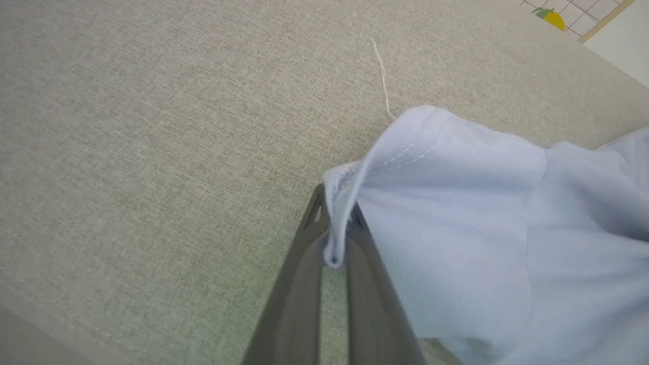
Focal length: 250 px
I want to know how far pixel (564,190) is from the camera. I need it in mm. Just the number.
161
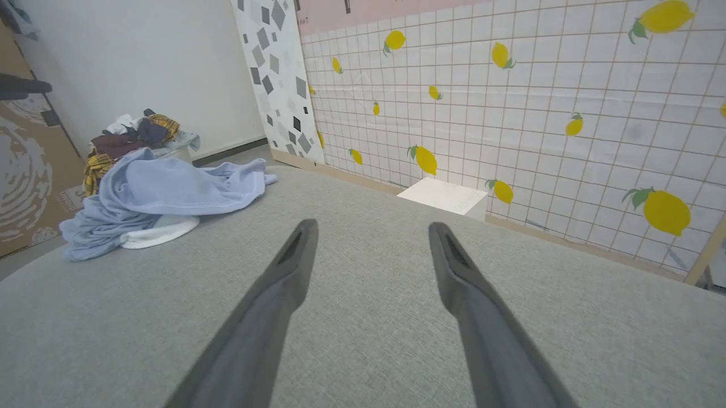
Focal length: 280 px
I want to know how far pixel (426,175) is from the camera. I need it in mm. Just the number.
889
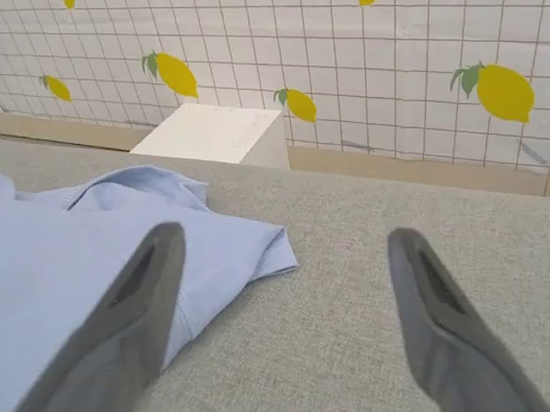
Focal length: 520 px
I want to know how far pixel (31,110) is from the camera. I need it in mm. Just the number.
1160
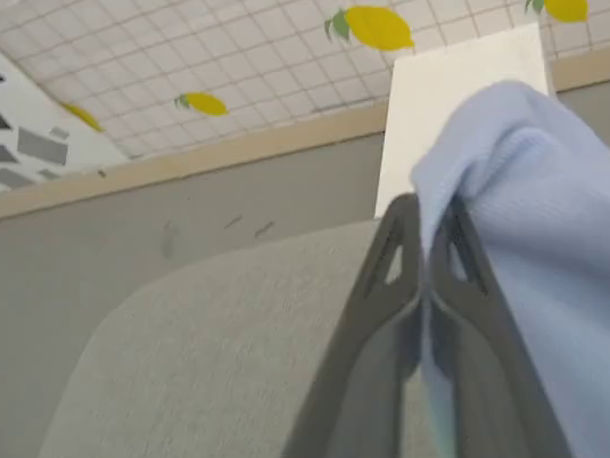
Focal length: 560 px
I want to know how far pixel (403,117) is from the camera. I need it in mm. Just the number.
696
